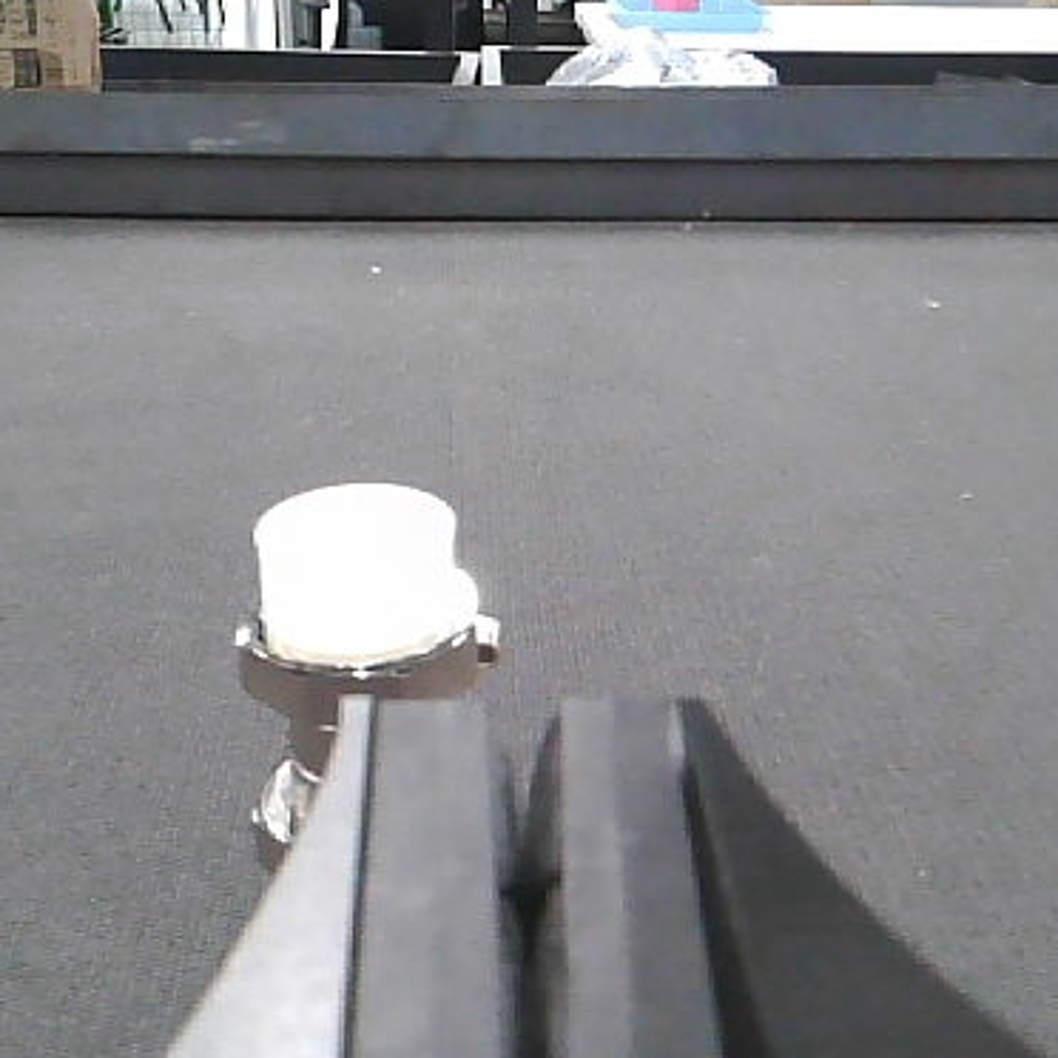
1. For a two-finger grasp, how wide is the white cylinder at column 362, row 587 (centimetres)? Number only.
3.8
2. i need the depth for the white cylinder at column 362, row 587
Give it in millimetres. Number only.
265
